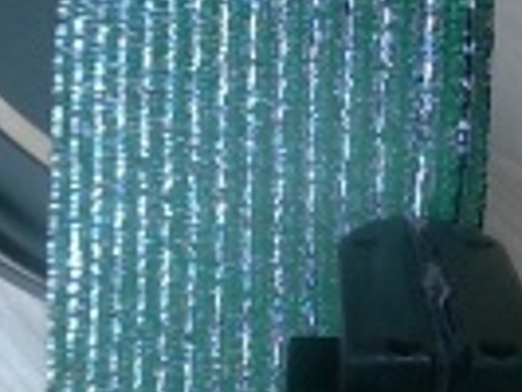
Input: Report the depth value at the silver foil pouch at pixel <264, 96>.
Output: 15.2cm
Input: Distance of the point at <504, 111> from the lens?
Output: 24.4cm
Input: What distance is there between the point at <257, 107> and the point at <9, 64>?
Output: 13.2cm
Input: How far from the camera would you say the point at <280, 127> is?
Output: 14.9cm
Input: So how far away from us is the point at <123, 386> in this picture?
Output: 16.9cm
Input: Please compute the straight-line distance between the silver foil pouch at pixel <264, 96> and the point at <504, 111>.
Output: 11.6cm
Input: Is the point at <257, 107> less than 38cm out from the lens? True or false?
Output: True
